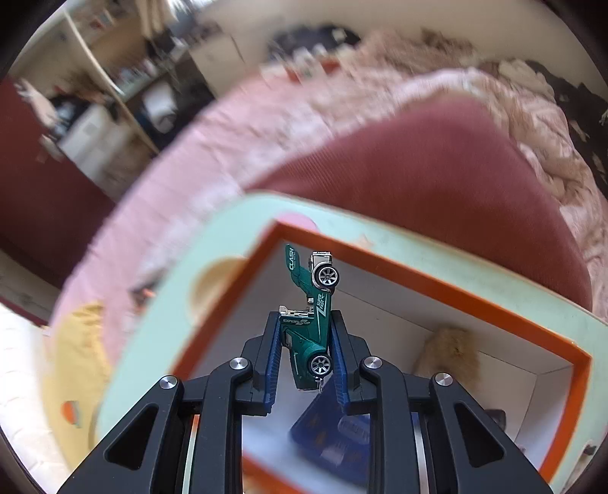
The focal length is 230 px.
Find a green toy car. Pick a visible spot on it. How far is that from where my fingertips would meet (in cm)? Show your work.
Where the fingertips would meet: at (306, 323), depth ~ 12.9 cm
Green toy car: at (304, 330), depth ~ 10.3 cm
Forward = object depth - fingertip depth = 10.3 - 12.9 = -2.6 cm
Right of the fingertips ~ -0.1 cm
Down from the fingertips ~ -0.4 cm
Distance = sqrt(forward**2 + right**2 + down**2) = sqrt((-2.6)**2 + (-0.1)**2 + (-0.4)**2) = 2.6 cm
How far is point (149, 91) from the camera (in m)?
1.089
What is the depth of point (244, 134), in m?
0.627
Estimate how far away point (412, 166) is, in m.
0.184
